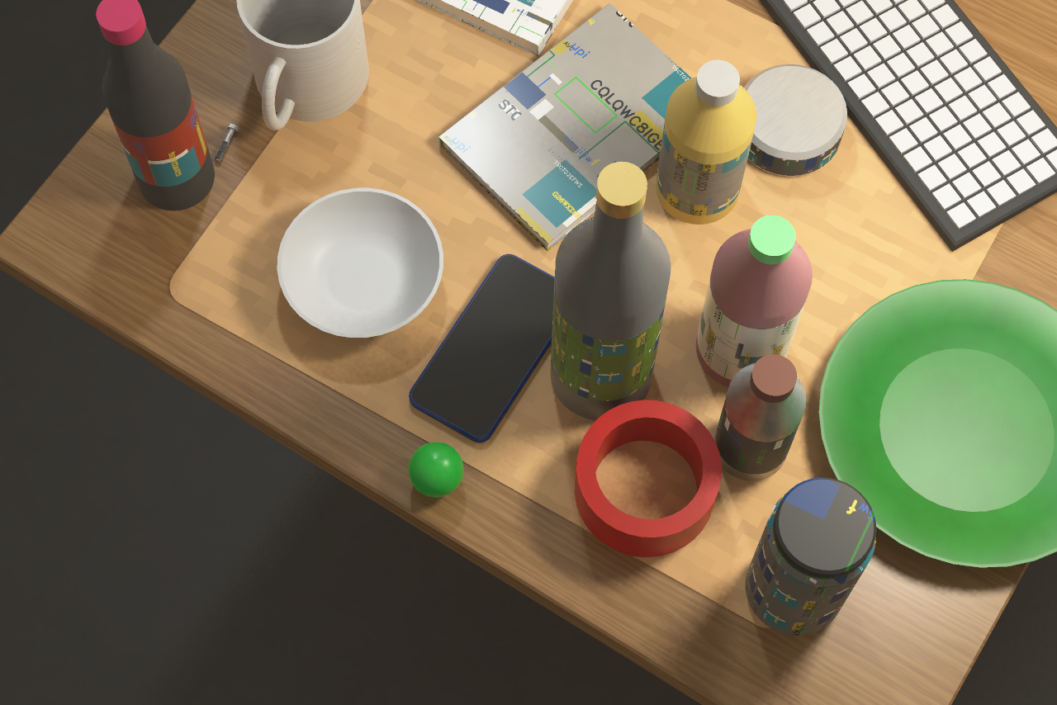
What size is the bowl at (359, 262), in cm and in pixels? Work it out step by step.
True size ≈ 12.3 cm
Opposite edges: (277, 262), (443, 262)
Size in pixels = 443 - 277 = 166 px
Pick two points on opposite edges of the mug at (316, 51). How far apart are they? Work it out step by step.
True size ≈ 8.9 cm
Opposite edges: (251, 66), (365, 41)
Size in pixels = sqrt((365 - 251)^2 + (66 - 41)^2) = 117 px
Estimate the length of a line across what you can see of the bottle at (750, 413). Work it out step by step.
True size ≈ 5.3 cm
Opposite edges: (723, 405), (797, 429)
Size in pixels = sqrt((797 - 723)^2 + (429 - 405)^2) = 78 px
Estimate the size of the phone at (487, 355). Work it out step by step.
True size ≈ 14.3 cm
Opposite edges: (444, 423), (542, 271)
Size in pixels = sqrt((542 - 444)^2 + (423 - 271)^2) = 181 px
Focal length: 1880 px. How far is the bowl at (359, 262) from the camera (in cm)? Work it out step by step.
Depth = focal length * true size / size in pixels = 1880 * 12.3 / 166 = 139.3 cm
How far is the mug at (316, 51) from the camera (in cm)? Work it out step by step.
Depth = focal length * true size / size in pixels = 1880 * 8.9 / 117 = 143.0 cm
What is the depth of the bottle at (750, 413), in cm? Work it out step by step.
Depth = focal length * true size / size in pixels = 1880 * 5.3 / 78 = 127.7 cm
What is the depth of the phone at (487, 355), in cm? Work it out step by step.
Depth = focal length * true size / size in pixels = 1880 * 14.3 / 181 = 148.5 cm
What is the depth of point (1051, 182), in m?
1.454
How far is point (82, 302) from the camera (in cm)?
142.6
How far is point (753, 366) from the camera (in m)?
1.292
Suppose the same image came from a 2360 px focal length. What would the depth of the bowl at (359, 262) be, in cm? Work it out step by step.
Depth = focal length * true size / size in pixels = 2360 * 12.3 / 166 = 174.9 cm
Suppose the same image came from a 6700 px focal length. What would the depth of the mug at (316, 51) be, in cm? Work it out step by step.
Depth = focal length * true size / size in pixels = 6700 * 8.9 / 117 = 509.7 cm
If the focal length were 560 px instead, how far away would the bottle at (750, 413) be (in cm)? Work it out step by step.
Depth = focal length * true size / size in pixels = 560 * 5.3 / 78 = 38.1 cm
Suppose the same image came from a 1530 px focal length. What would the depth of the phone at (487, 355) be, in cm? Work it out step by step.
Depth = focal length * true size / size in pixels = 1530 * 14.3 / 181 = 120.9 cm
